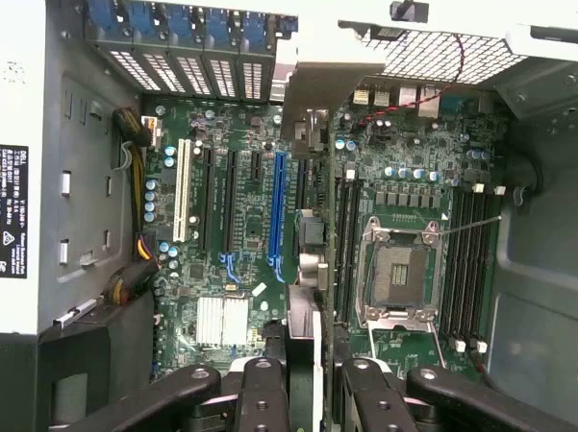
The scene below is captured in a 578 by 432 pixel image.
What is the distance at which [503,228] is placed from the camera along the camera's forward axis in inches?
13.86

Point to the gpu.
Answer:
[307, 245]

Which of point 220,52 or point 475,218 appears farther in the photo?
point 475,218

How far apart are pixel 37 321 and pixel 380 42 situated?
0.824ft

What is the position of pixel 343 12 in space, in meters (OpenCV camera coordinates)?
(0.026, -0.099, 0.185)

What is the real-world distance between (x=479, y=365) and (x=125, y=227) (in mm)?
331

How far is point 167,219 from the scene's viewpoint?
1.070 feet

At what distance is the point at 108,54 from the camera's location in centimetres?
23.3

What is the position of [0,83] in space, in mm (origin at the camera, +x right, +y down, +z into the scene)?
(-136, -63, 176)

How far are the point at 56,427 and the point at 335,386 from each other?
0.17m

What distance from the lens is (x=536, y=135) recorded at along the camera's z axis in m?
0.32

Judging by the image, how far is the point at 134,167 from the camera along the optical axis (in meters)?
0.30

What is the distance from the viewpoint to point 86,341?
0.673 feet

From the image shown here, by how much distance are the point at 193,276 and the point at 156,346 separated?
0.07 metres

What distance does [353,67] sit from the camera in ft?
0.33

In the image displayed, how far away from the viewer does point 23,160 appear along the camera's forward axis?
17.9cm

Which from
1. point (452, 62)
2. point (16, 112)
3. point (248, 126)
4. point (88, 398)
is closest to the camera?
point (16, 112)

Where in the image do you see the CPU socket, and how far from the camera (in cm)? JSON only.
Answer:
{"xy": [400, 275], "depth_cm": 34.6}

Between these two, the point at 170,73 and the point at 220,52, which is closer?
the point at 220,52
